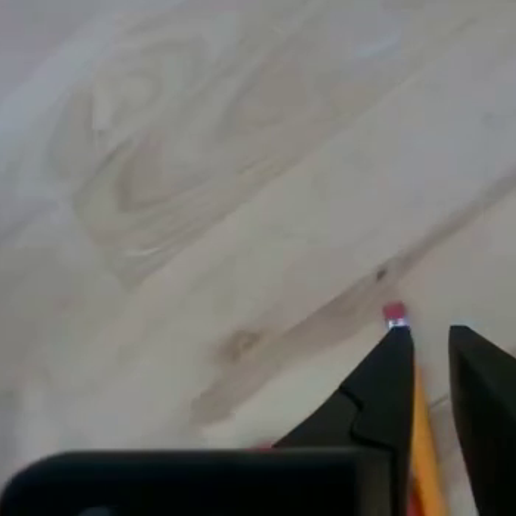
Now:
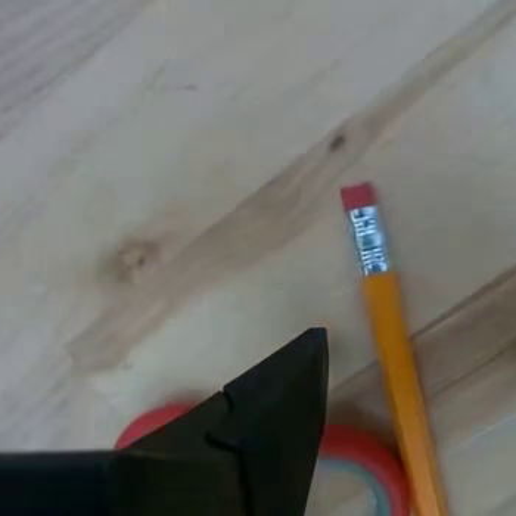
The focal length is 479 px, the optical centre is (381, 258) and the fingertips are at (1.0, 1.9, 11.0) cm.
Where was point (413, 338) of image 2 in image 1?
[429, 408]
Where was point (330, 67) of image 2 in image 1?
[378, 226]
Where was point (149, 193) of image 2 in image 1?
[256, 302]
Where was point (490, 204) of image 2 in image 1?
[482, 318]
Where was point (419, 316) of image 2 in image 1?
[434, 392]
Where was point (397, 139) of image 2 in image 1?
[421, 273]
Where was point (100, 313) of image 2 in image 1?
[215, 381]
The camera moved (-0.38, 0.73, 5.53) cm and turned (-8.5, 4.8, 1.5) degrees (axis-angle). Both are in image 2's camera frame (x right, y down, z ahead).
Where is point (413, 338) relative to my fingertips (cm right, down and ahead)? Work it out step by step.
Same point in image 1: (429, 408)
Lens distortion: small
Without the rotation = (429, 408) rotated by (8.5, -4.8, -1.5) degrees = (391, 332)
Parallax in x = 391 - 413 = -22 px
Pixels from centre = 391 - 381 = 10 px
Depth = (focal length * move right - pixels from centre * move ahead) / parallax = (479 * (-0.38) - 10 * 5.53) / (-22) = (-182.02 - 55.3) / (-22) = -237.32 / (-22) = 10.8 cm
Right of the camera = (x - centre x) * depth / focal length = (413 - 381) * 10.8 / 479 = 0.7 cm
Down from the camera = (y - centre y) * depth / focal length = (338 - 258) * 10.8 / 479 = 1.8 cm
From the fingertips = (right, down, depth) - fingertips = (0.7, 1.8, 10.8) - (1.0, 1.9, 11.0) = (-0.3, -0.1, -0.2) cm
Would closing now pinch that exact spot? yes
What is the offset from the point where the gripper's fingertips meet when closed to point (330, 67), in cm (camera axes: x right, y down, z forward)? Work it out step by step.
Same point in image 1: (378, 226)
Lens distortion: small
Without the rotation = (378, 226) rotated by (8.5, -4.8, -1.5) degrees = (335, 154)
Parallax in y = 154 - 67 = 87 px
Pixels from centre = 154 - 258 = -104 px
Depth = (focal length * move down - pixels from centre * move ahead) / parallax = (479 * 0.73 - (-104) * 5.53) / 87 = (349.67 - (-575.12)) / 87 = 924.79 / 87 = 10.6 cm
Right of the camera = (x - centre x) * depth / focal length = (330 - 381) * 10.6 / 479 = -1.1 cm
Down from the camera = (y - centre y) * depth / focal length = (67 - 258) * 10.6 / 479 = -4.2 cm
From the fingertips = (right, down, depth) - fingertips = (-1.1, -4.2, 10.6) - (1.0, 1.9, 11.0) = (-2.1, -6.1, -0.4) cm
Would closing now pinch that exact spot? no
